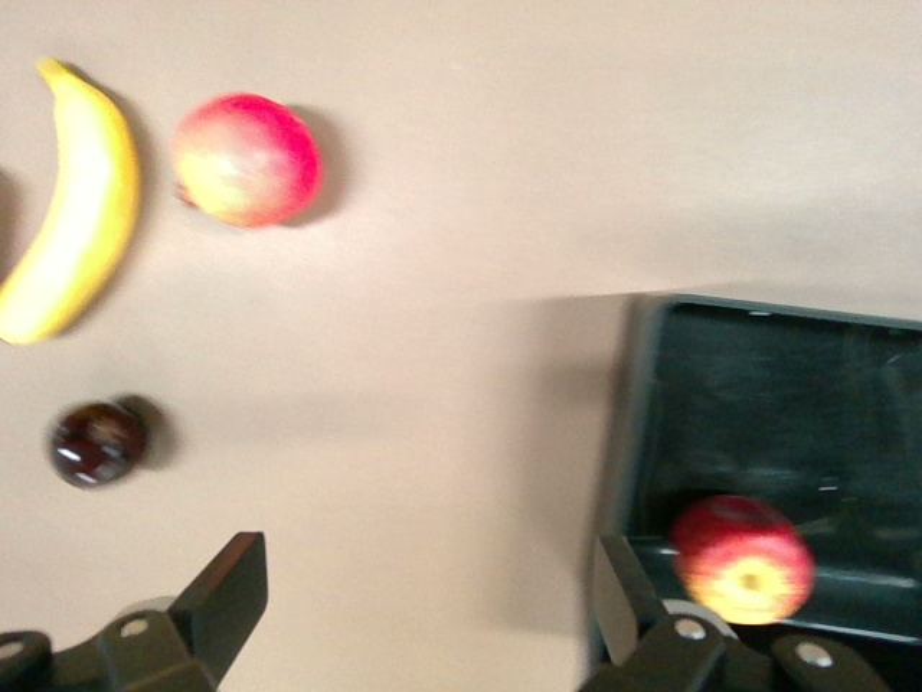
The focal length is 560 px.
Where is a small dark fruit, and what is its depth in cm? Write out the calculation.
Location: (100, 443)
Edge pixels: (79, 406), (116, 480)
Span in pixels = √((116 - 79)² + (480 - 406)²) = 83 px
Actual span ≈ 5.6 cm
Depth = focal length · actual span / span in pixels = 560 · 5.6 / 83 = 37.8 cm
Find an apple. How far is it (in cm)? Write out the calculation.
Location: (742, 560)
Edge pixels: (686, 587), (797, 532)
Span in pixels = √((797 - 686)² + (587 - 532)²) = 124 px
Actual span ≈ 7.2 cm
Depth = focal length · actual span / span in pixels = 560 · 7.2 / 124 = 32.5 cm
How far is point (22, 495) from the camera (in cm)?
44.2
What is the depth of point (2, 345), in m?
0.417
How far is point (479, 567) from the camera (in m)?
0.414
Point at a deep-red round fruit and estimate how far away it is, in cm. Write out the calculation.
Location: (247, 160)
Edge pixels: (173, 160), (321, 160)
Span in pixels = 321 - 173 = 148 px
Actual span ≈ 8.0 cm
Depth = focal length · actual span / span in pixels = 560 · 8.0 / 148 = 30.3 cm
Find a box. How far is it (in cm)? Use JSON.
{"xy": [807, 405], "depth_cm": 36.3}
